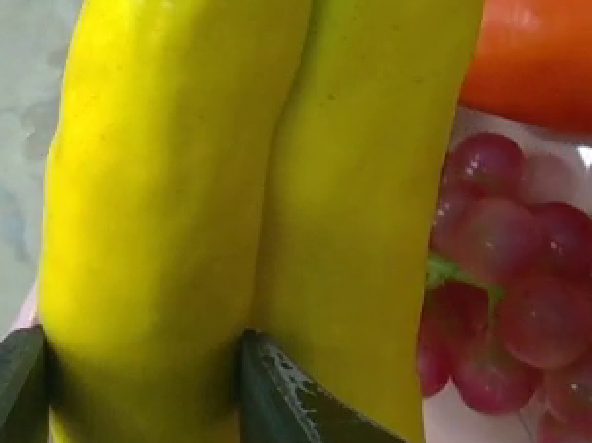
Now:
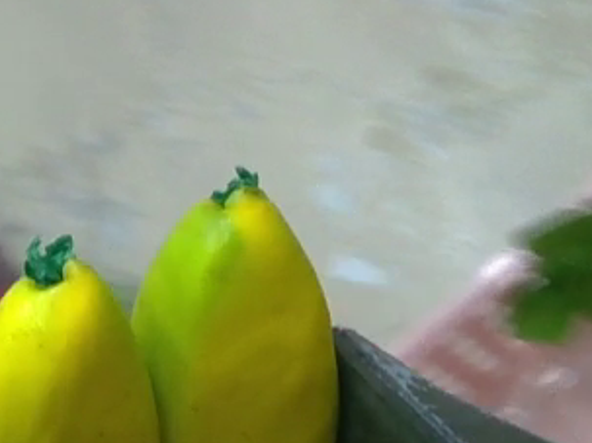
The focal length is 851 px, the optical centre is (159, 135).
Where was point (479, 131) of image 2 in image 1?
hidden
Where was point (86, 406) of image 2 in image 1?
moved
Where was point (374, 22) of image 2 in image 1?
out of view
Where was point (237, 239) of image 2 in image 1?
moved
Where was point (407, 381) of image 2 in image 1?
on the gripper
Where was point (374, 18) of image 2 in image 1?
out of view
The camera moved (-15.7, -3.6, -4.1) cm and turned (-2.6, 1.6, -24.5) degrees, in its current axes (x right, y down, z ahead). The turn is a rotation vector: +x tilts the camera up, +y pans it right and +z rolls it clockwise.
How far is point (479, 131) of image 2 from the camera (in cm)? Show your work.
Match in image 1: hidden, so can't triangulate
Estimated depth ≈ 36.7 cm
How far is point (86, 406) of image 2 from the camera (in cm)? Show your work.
Match in image 1: it moved, so can't triangulate
Estimated depth ≈ 9.9 cm
